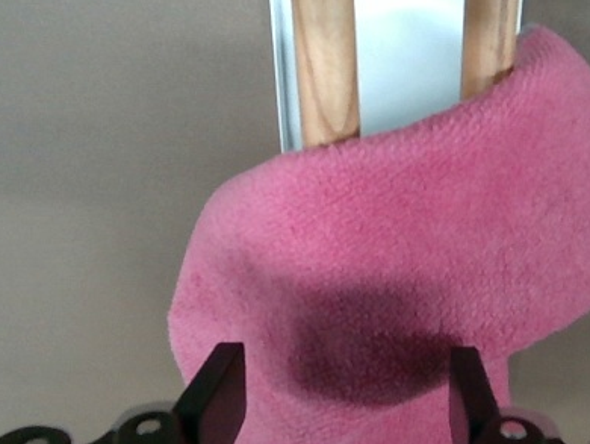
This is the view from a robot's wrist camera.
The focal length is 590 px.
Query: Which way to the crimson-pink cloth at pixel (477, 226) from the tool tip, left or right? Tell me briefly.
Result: For alignment with the crimson-pink cloth at pixel (477, 226), the direction of travel is right.
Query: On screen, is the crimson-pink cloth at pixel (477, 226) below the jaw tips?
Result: No.
